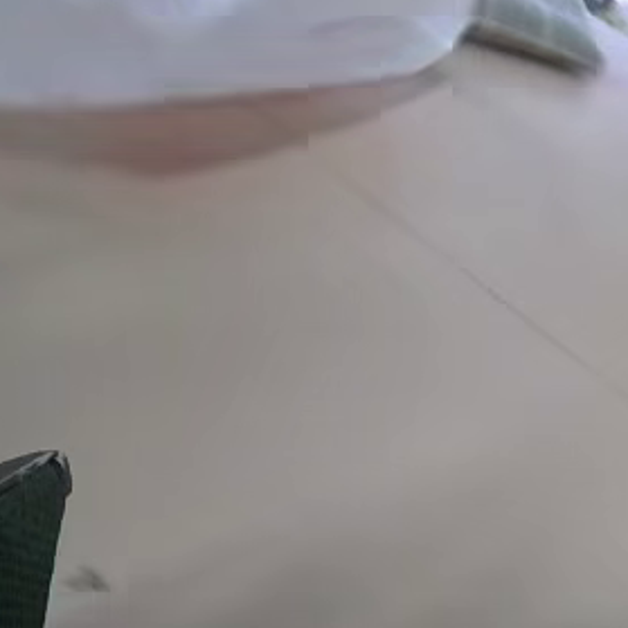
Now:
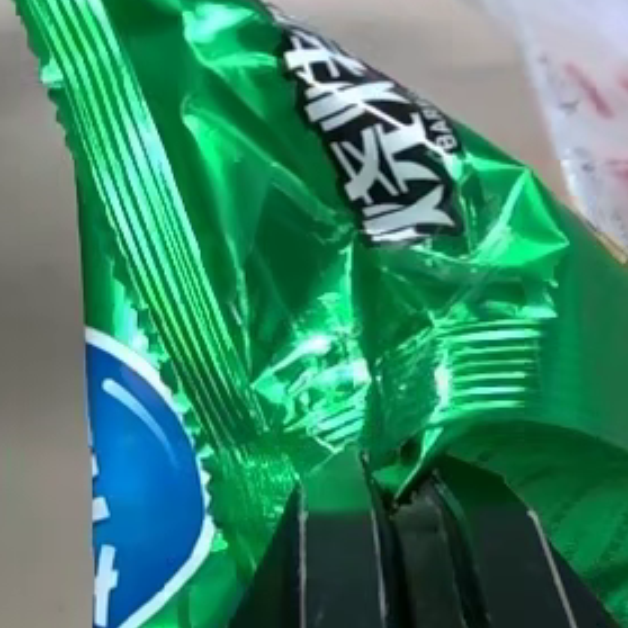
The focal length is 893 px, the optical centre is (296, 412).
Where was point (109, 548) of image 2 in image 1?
moved
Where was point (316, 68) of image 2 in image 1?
out of view
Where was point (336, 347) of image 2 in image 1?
out of view
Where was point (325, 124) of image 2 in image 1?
out of view
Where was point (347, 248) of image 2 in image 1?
out of view
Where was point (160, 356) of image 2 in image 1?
out of view
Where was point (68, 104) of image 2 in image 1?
out of view
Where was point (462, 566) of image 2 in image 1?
on the gripper
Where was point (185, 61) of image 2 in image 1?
out of view
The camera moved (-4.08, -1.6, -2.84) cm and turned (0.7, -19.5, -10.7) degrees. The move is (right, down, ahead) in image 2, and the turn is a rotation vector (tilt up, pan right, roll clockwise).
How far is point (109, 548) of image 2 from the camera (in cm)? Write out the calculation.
Match in image 1: it moved, so can't triangulate
Depth ≈ 10.8 cm
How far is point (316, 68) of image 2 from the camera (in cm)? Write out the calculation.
Match in image 1: out of view, so can't triangulate
Depth ≈ 10.9 cm
